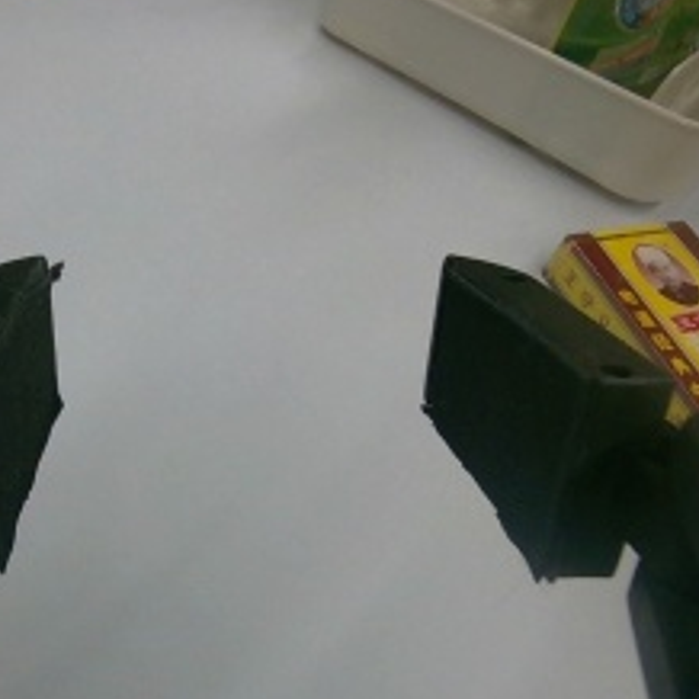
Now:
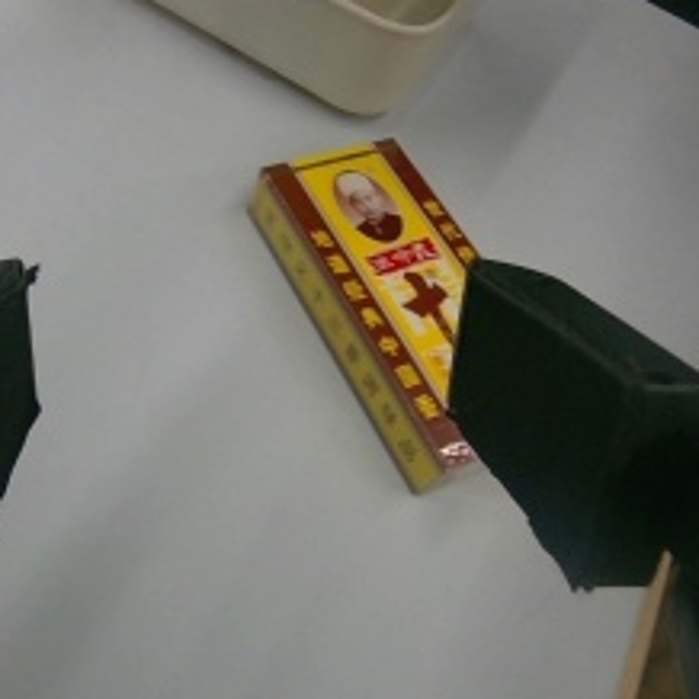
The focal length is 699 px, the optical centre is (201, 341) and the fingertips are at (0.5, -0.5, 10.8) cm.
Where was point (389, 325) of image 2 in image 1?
[698, 374]
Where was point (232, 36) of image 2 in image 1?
[523, 130]
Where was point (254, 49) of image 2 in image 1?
[543, 142]
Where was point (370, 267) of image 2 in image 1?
[674, 325]
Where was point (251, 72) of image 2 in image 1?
[535, 162]
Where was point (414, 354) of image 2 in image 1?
out of view
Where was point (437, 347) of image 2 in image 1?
out of view
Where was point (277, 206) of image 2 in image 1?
[581, 268]
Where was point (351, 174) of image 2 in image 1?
[647, 247]
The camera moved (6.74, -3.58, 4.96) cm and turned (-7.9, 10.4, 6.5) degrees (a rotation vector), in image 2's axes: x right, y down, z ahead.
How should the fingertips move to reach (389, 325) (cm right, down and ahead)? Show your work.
Same point in image 1: (698, 374)
Lens distortion: small
Without the rotation = (698, 374) rotated by (7.9, -10.4, -6.5) degrees = (526, 234)
Parallax in x = 526 - 389 = 137 px
Pixels from centre = 526 - 201 = 325 px
Depth = (focal length * move right - pixels from centre * move ahead) / parallax = (699 * 6.74 - 325 * 4.96) / 137 = (4711.26 - 1612) / 137 = 3099.26 / 137 = 22.6 cm
Right of the camera = (x - centre x) * depth / focal length = (389 - 201) * 22.6 / 699 = 6.1 cm
Down from the camera = (y - centre y) * depth / focal length = (325 - 341) * 22.6 / 699 = -0.5 cm
Offset = (right, down, depth) - fingertips = (6.1, -0.5, 22.6) - (0.5, -0.5, 10.8) = (5.6, 0.0, 11.8) cm
If I closed now, would that point be between the fingertips? no
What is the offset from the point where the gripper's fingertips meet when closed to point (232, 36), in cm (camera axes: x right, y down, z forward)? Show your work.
Same point in image 1: (523, 130)
Lens distortion: small
Without the rotation = (523, 130) rotated by (7.9, -10.4, -6.5) degrees = (362, 8)
Parallax in x = 362 - 232 = 130 px
Pixels from centre = 362 - 201 = 161 px
Depth = (focal length * move right - pixels from centre * move ahead) / parallax = (699 * 6.74 - 161 * 4.96) / 130 = (4711.26 - 798.56) / 130 = 3912.7 / 130 = 30.1 cm
Right of the camera = (x - centre x) * depth / focal length = (232 - 201) * 30.1 / 699 = 1.3 cm
Down from the camera = (y - centre y) * depth / focal length = (36 - 341) * 30.1 / 699 = -13.1 cm
Offset = (right, down, depth) - fingertips = (1.3, -13.1, 30.1) - (0.5, -0.5, 10.8) = (0.8, -12.6, 19.3) cm
If I closed now, would that point be between the fingertips? no
